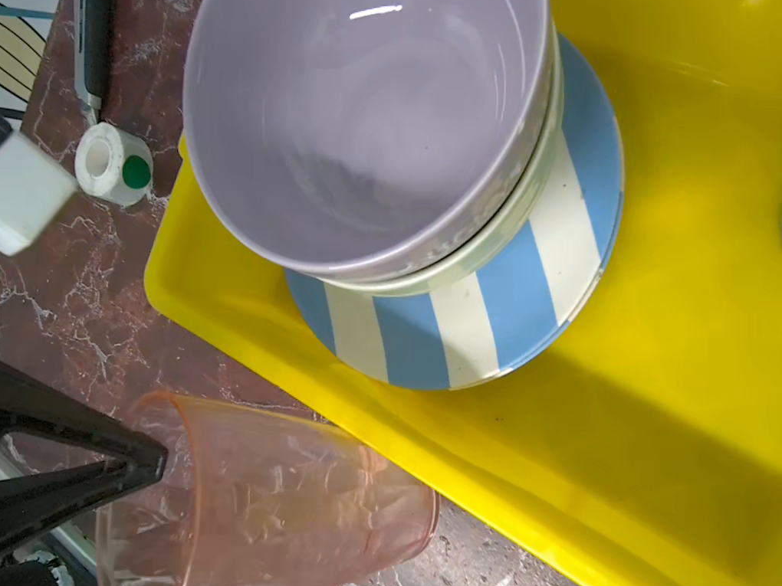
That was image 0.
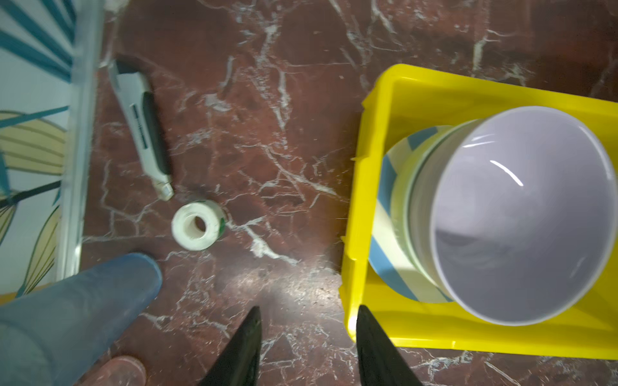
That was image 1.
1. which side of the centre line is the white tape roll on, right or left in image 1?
Left.
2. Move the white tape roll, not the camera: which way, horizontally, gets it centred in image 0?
Right.
